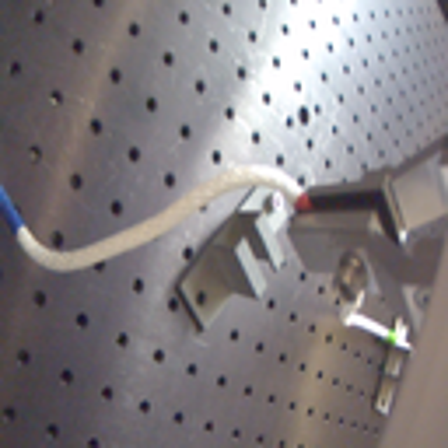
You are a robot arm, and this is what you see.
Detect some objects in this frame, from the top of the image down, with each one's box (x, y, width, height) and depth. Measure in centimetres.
- gray metal bracket: [178, 189, 109, 140]; 22.0 cm
- white cable: [343, 312, 70, 38]; 32.0 cm
- gray metal bracket: [374, 318, 36, 98]; 36.7 cm

